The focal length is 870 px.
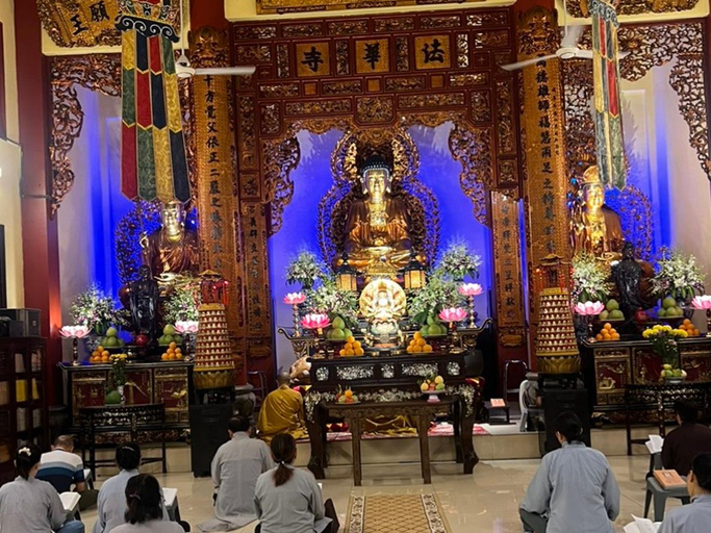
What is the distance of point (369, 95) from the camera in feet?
31.8

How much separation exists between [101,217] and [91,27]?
3.29 meters

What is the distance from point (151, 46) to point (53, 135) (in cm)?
277

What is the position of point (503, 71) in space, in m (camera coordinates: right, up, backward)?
(1.63, 2.15, -9.60)

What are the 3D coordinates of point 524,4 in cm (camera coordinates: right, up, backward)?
(181, 281, -933)

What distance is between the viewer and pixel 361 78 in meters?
9.71

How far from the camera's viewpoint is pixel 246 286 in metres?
10.7

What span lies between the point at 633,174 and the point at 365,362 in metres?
5.37

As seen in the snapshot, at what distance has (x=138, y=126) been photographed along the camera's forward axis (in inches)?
288

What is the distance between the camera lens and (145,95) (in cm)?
734

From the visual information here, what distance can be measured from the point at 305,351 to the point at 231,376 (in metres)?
1.67

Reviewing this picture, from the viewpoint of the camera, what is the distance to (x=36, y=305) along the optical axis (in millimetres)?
9393

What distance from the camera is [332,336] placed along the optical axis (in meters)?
9.45

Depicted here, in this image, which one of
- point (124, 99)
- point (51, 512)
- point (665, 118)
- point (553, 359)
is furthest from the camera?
point (665, 118)

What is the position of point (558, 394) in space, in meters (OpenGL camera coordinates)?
(1.99, -1.25, -8.53)

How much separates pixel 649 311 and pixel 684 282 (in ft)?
2.12

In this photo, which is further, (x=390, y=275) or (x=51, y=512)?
(x=390, y=275)

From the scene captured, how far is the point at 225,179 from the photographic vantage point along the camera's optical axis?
30.7 feet

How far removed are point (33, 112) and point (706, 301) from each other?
7.53 m

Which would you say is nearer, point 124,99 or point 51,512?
point 51,512

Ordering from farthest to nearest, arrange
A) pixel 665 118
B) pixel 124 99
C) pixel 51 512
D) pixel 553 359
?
pixel 665 118
pixel 553 359
pixel 124 99
pixel 51 512

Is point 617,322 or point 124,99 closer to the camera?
point 124,99

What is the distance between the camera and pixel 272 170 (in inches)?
389
